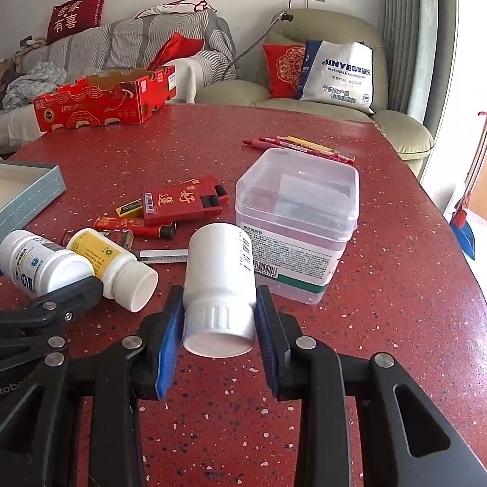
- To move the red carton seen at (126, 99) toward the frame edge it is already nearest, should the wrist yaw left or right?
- Right.
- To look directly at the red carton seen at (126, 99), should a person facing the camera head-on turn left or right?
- Right.
